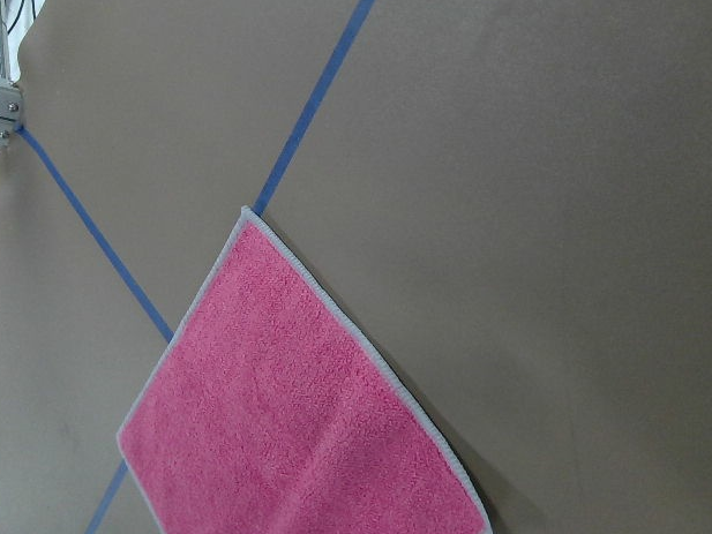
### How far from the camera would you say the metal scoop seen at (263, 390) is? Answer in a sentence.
I can't see the metal scoop here.

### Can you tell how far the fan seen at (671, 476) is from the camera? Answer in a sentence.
I'd need a view that shows the fan, and this one doesn't.

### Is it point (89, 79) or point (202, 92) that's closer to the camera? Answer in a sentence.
Point (202, 92) is closer.

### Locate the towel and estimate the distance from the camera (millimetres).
(294, 415), 326mm

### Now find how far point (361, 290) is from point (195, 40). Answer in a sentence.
The distance is about 241mm.

